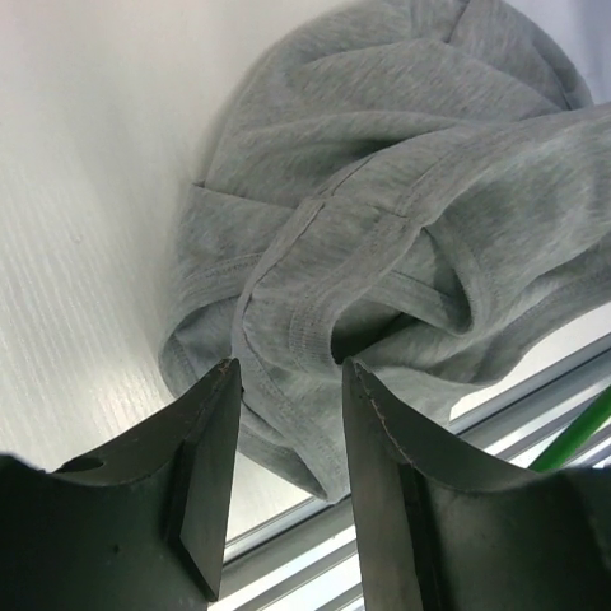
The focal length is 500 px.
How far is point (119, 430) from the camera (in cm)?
22.4
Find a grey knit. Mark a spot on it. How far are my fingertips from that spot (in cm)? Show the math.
Where the fingertips would meet: at (289, 370), depth ≈ 14.9 cm
Grey knit: at (416, 200), depth ≈ 17.4 cm
Ahead = object depth - fingertip depth = 17.4 - 14.9 = 2.5 cm
Right of the fingertips ≈ 4.5 cm
Down from the fingertips ≈ -5.6 cm
Distance = √(ahead² + right² + down²) = √(2.5² + 4.5² + (-5.6)²) = 7.6 cm
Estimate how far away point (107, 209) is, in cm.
20.8
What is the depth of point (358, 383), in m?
0.12
